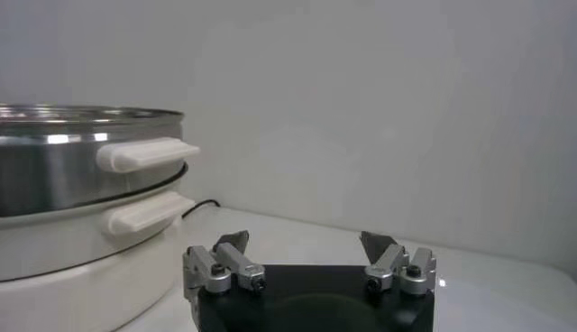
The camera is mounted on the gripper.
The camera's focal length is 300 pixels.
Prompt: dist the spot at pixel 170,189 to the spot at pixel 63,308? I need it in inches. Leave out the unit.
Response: 5.5

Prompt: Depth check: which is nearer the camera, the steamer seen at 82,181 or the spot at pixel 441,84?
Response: steamer seen at 82,181

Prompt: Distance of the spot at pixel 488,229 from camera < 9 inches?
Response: No

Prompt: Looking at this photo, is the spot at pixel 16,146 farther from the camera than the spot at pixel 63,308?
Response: No

